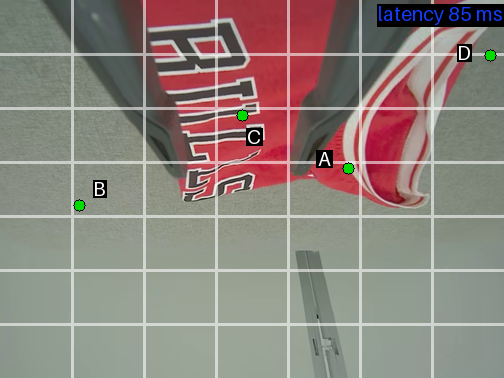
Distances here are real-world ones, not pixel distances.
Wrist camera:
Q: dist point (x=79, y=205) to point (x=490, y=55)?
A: approx. 40.6 cm
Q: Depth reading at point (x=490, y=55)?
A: approx. 17.9 cm
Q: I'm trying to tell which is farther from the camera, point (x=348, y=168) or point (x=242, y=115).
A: point (x=348, y=168)
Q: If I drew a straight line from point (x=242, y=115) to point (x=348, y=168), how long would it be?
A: approx. 9.7 cm
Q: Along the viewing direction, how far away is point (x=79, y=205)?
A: approx. 29.9 cm
